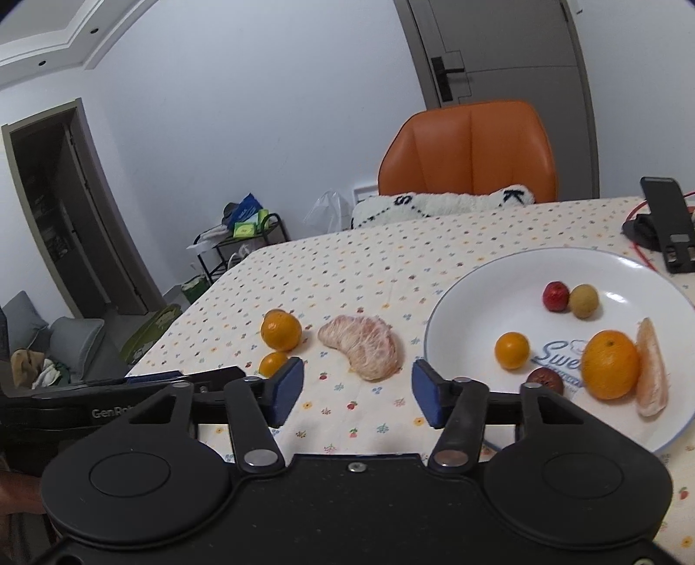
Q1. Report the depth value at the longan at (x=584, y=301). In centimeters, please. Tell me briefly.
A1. 20.5 centimeters.

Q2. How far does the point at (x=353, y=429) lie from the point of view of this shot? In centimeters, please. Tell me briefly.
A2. 20.7 centimeters.

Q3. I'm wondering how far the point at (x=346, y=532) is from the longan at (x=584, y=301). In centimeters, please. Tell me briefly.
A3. About 24.3 centimeters, straight-line.

